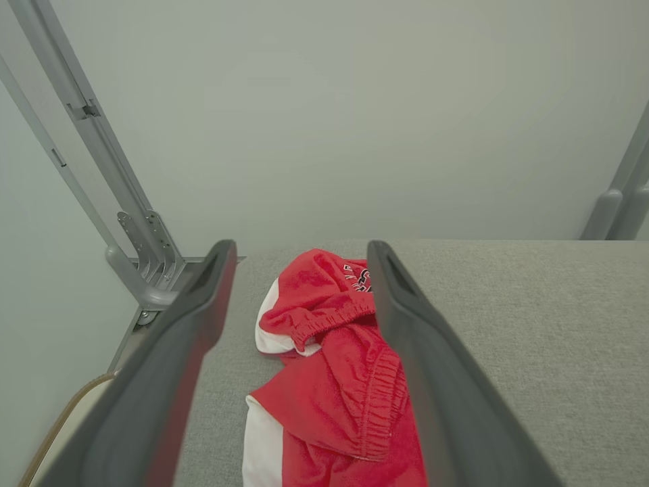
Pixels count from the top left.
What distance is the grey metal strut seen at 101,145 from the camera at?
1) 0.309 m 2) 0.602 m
2)
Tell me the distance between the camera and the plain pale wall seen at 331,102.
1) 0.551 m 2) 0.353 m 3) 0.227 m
1)
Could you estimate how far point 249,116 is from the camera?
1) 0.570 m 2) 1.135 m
1)
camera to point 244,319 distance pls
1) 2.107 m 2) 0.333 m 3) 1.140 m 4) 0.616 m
2)
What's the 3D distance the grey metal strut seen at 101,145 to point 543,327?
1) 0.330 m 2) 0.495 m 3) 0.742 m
3)
